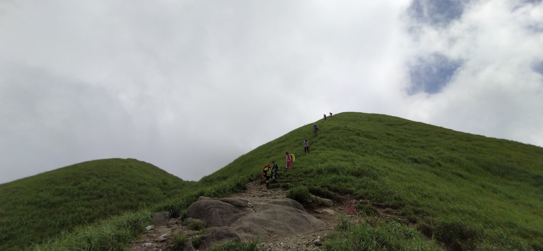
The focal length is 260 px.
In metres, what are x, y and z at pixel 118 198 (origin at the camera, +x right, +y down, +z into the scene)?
(-21.08, 10.02, 36.38)

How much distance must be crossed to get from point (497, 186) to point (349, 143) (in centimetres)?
1532

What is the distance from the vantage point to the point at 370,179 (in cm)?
2194

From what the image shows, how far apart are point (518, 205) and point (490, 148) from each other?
63.4 feet

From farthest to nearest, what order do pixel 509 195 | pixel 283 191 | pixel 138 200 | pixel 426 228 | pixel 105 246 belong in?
pixel 138 200
pixel 509 195
pixel 283 191
pixel 426 228
pixel 105 246

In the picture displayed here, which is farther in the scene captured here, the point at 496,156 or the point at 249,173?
the point at 496,156

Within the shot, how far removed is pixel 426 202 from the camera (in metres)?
18.4

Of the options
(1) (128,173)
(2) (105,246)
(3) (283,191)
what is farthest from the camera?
(1) (128,173)

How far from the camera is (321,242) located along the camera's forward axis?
1062 centimetres

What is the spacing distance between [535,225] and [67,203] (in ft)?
152

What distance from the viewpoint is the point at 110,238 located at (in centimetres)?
993

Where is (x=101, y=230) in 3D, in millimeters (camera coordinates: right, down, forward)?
(-6539, 4048, 10172)

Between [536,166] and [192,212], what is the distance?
139ft

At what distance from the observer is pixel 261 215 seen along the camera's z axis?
13.7 metres

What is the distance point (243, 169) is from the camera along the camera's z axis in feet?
115

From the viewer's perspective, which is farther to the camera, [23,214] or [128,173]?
[128,173]

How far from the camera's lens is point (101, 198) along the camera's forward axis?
35562mm

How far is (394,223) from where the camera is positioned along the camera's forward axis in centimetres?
1340

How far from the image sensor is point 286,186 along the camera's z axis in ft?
69.8

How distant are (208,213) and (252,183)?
10761 mm

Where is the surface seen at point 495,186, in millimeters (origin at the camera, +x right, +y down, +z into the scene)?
(22636, 6207, 26750)

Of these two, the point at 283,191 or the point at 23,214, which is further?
the point at 23,214

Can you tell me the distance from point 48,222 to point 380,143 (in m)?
40.6
